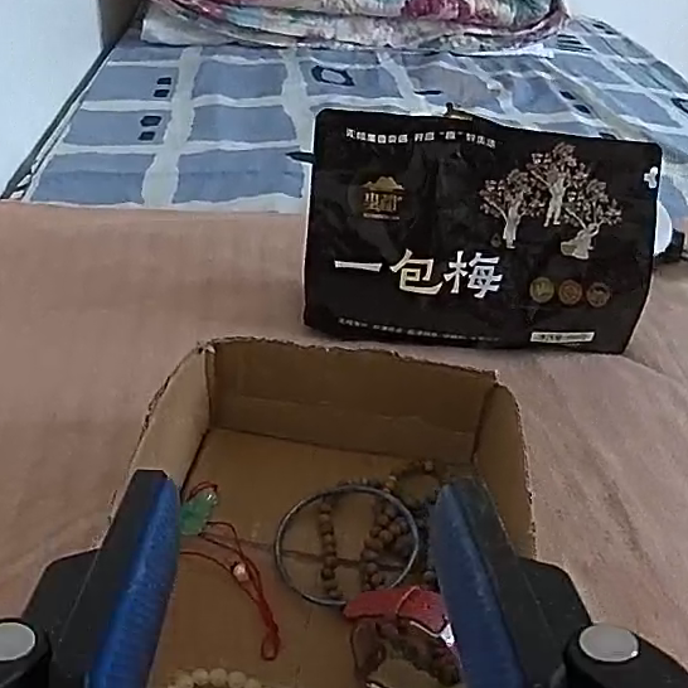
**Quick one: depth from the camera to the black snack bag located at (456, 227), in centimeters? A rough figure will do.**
50 cm

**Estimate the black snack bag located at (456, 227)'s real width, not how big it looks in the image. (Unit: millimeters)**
148 mm

